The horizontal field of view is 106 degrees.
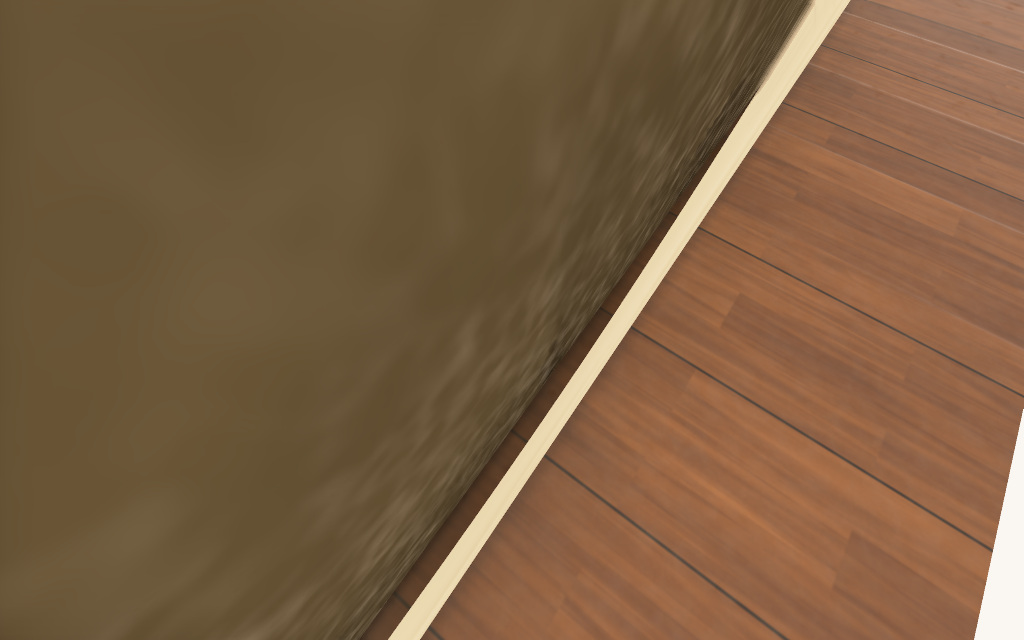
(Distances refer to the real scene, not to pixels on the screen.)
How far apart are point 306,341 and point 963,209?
1.889m

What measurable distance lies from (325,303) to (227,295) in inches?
1.54

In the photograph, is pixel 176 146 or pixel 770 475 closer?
pixel 176 146

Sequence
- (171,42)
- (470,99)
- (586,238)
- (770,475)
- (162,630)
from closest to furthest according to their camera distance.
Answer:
1. (171,42)
2. (470,99)
3. (162,630)
4. (586,238)
5. (770,475)

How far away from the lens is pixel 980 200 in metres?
1.251

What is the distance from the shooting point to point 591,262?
1.954 ft

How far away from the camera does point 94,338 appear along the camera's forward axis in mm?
93

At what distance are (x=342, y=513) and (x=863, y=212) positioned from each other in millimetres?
1627

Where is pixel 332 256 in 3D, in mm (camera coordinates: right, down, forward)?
(-65, -23, 143)

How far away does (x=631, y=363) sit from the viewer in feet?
3.413

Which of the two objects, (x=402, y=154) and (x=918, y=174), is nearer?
(x=402, y=154)

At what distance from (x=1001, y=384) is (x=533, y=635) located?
132.1cm

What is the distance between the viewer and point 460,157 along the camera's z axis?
17.3 centimetres

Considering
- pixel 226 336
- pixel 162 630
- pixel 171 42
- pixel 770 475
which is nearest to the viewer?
pixel 171 42

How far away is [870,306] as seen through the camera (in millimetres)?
1102

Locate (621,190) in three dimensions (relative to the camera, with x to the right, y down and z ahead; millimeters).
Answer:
(136, -161, 487)

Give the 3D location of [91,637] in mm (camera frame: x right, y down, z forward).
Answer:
(-160, 121, 149)

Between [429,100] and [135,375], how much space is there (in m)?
0.123

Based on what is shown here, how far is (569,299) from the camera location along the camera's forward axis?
61.7 centimetres

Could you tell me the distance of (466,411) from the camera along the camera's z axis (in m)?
0.459

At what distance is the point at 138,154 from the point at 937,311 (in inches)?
63.75

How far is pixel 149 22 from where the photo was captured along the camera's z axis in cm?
7.2

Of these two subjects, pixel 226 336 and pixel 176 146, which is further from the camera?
pixel 226 336
